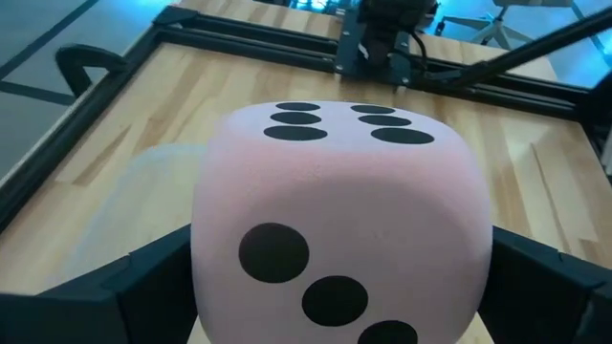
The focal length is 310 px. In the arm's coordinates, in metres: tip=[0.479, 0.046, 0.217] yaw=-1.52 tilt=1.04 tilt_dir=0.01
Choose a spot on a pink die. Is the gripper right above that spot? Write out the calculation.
Pink die: pixel (342, 232)
Where the gripper would land: (336, 228)
Error right in the picture ≈ -0.005 m
Error up in the picture ≈ -0.021 m
Picture right, in the arm's axes = (cos(yaw), sin(yaw)) = (cos(-1.52), sin(-1.52)) = (0.051, -0.999)
Picture up, in the arm's axes = (-sin(yaw), cos(yaw)) = (0.999, 0.051)
Move = error right * picture right + error up * picture up = -0.005 * (0.051, -0.999) + (-0.021) * (0.999, 0.051) = (-0.021, 0.004) m
Goal = tip + move = (0.479, 0.046) + (-0.021, 0.004) = (0.458, 0.050) m
Length of the move = sqrt((-0.021)^2 + 0.004^2) = 0.021 m
Lined up (within 0.02 m)? 0.021 >= 0.02, so no
